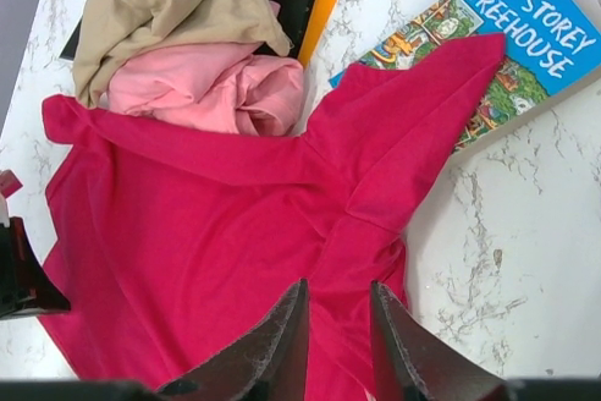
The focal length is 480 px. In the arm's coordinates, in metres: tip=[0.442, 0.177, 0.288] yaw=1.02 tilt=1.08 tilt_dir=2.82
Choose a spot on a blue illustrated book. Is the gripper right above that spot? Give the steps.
Blue illustrated book: at (557, 50)
Where the gripper would land: (470, 302)
Gap right in the image ~ 0.081 m
Gap up in the image ~ 0.189 m
Image right, in the arm's axes = (cos(yaw), sin(yaw)) = (cos(1.02), sin(1.02)) = (0.523, 0.852)
Image up, in the arm's axes = (-sin(yaw), cos(yaw)) = (-0.852, 0.523)
Move = gap right * image right + gap up * image up = 0.081 * (0.523, 0.852) + 0.189 * (-0.852, 0.523) = (-0.119, 0.168) m
Target = tip + move = (0.442, 0.177) + (-0.119, 0.168) = (0.323, 0.345) m
Distance to move = sqrt((-0.119)**2 + 0.168**2) = 0.206 m
Lined up (within 0.02 m)? 0.206 >= 0.02, so no
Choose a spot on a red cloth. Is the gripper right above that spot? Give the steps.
Red cloth: at (188, 228)
Where the gripper would land: (470, 302)
Gap right in the image ~ -0.293 m
Gap up in the image ~ 0.083 m
Image right, in the arm's axes = (cos(yaw), sin(yaw)) = (cos(1.02), sin(1.02)) = (0.523, 0.852)
Image up, in the arm's axes = (-sin(yaw), cos(yaw)) = (-0.852, 0.523)
Move = gap right * image right + gap up * image up = -0.293 * (0.523, 0.852) + 0.083 * (-0.852, 0.523) = (-0.224, -0.206) m
Target = tip + move = (0.442, 0.177) + (-0.224, -0.206) = (0.218, -0.029) m
Distance to move = sqrt((-0.224)**2 + (-0.206)**2) = 0.304 m
Lined up (within 0.02 m)? 0.304 >= 0.02, so no
